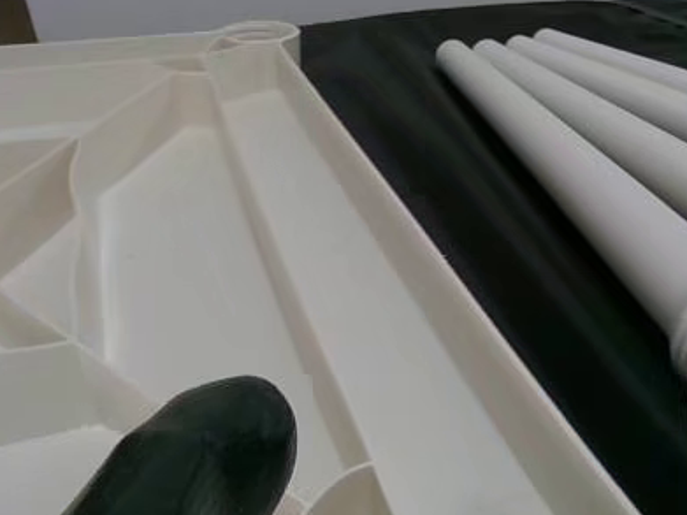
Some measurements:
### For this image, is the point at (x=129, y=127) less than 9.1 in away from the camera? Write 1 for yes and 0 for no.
0

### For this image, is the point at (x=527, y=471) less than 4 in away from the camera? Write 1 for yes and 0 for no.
0

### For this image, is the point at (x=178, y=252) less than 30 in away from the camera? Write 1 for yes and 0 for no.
1

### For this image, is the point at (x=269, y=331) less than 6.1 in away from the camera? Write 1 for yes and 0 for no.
0

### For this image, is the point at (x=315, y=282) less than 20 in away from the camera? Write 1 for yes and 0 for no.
1

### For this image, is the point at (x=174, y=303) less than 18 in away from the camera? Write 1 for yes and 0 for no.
1

